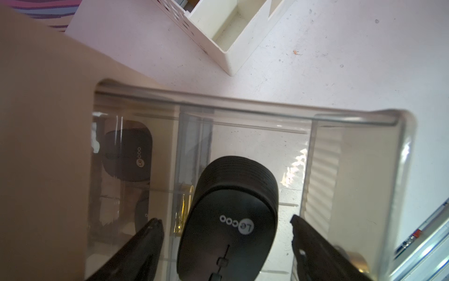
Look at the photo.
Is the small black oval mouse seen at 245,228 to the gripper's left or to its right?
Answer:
right
